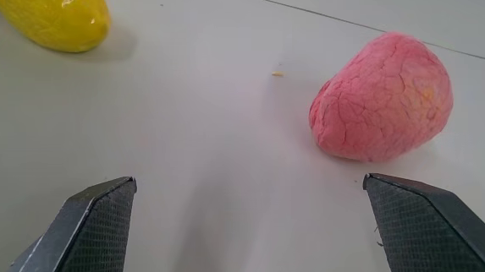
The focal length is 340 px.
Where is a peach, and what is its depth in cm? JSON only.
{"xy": [383, 98], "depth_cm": 15.5}
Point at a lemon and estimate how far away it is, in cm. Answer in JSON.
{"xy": [49, 8], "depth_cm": 18.1}
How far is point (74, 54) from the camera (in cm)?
20.8
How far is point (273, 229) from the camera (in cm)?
14.9
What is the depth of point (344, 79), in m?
0.17
